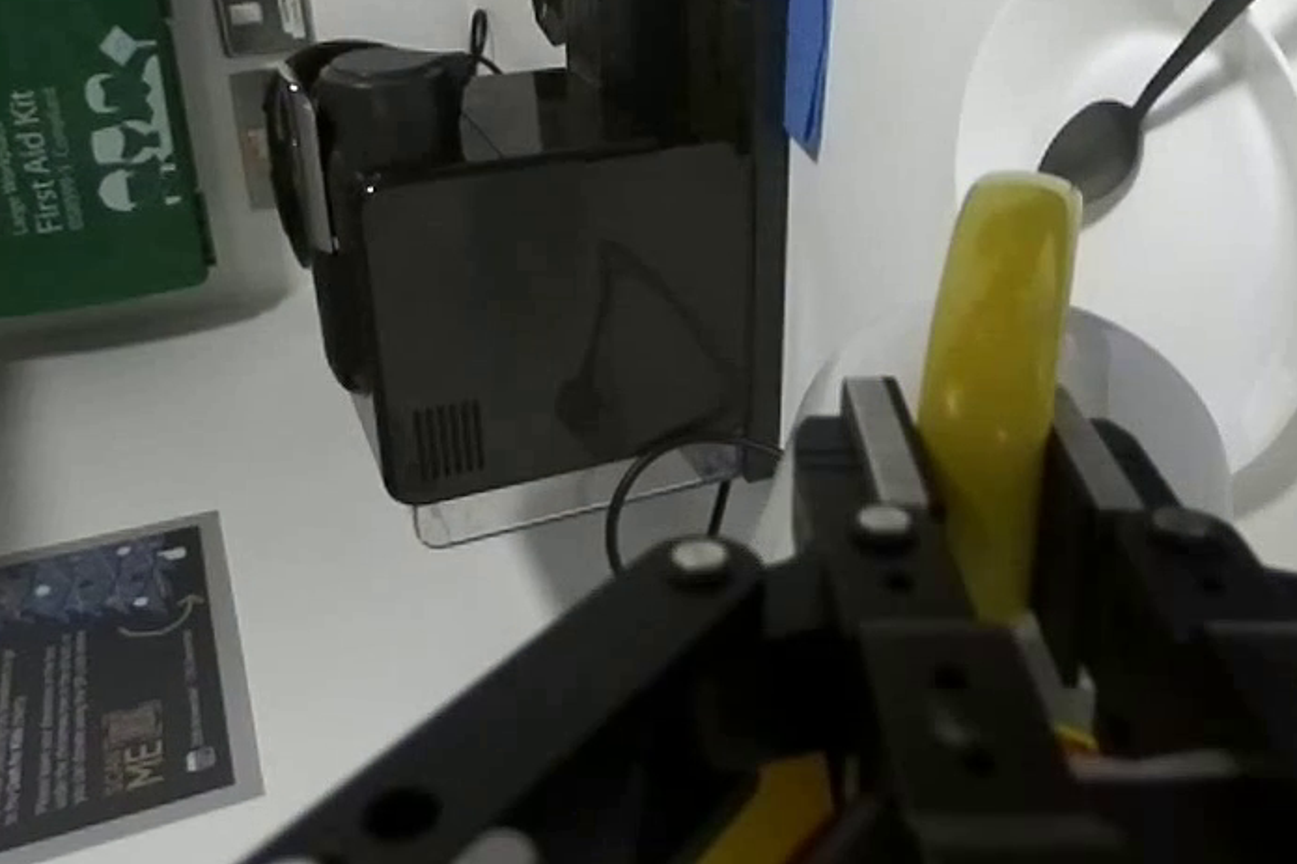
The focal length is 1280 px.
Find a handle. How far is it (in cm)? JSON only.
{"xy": [999, 361], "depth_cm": 15.3}
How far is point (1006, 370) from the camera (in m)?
0.15
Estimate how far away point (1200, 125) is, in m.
0.42
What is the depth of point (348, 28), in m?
1.28
